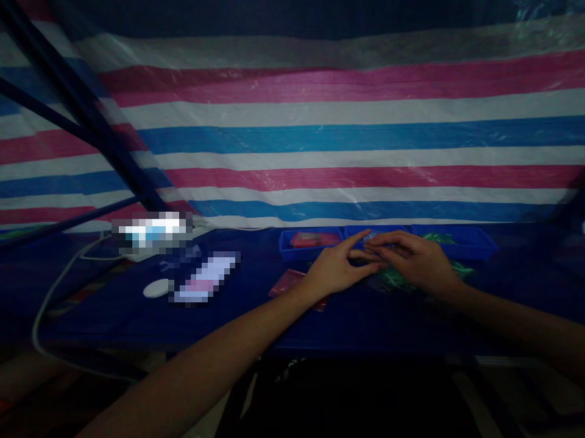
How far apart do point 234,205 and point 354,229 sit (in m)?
0.40

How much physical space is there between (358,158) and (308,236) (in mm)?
302

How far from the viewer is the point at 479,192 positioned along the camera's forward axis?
0.48 metres

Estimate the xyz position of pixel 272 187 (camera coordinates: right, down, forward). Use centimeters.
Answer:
(-5.1, -11.6, 56.0)

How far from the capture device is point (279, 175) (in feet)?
1.79

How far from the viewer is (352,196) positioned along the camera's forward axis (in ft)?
1.83

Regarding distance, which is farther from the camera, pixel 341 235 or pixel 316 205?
pixel 316 205

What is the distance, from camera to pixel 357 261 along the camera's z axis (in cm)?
35.5

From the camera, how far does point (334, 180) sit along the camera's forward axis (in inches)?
21.37

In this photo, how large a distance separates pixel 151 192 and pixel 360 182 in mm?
601

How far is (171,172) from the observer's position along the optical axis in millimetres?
629

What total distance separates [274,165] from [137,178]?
38.3 cm

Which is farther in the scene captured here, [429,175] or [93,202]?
[93,202]

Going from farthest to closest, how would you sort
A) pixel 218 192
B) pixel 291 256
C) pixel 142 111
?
pixel 218 192, pixel 142 111, pixel 291 256

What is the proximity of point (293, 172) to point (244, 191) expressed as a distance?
0.16 m

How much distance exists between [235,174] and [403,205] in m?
0.49

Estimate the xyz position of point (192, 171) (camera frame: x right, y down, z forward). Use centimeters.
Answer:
(-27.6, -17.5, 60.0)

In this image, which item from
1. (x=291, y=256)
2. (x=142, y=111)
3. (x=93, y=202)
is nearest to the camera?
(x=291, y=256)

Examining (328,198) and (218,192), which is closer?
(328,198)

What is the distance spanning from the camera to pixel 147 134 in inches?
21.19

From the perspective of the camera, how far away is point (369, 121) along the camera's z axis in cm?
45.4

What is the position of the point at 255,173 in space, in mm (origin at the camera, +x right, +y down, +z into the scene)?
(-93, -156, 533)

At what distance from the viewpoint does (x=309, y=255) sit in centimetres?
44.7
